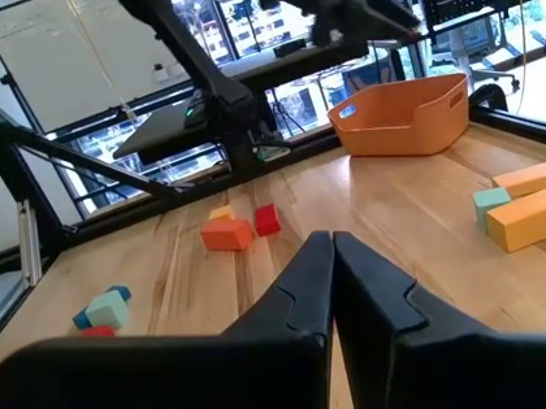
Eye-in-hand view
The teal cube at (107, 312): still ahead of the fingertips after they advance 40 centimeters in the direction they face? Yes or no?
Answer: No
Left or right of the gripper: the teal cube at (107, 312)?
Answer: Left
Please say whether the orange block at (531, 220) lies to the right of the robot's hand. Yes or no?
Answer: Yes
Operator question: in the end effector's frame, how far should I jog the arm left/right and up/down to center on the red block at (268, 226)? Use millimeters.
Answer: 46 millimeters left; 193 millimeters down
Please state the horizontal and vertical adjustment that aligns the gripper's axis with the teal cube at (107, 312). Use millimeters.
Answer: 210 millimeters left; 234 millimeters down
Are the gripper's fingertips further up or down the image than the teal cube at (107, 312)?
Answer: Up
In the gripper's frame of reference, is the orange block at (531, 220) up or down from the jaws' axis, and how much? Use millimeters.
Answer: 102 millimeters down
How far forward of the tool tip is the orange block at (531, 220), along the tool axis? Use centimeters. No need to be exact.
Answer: 22 centimeters
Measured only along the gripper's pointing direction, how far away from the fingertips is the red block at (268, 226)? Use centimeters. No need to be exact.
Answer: 39 centimeters
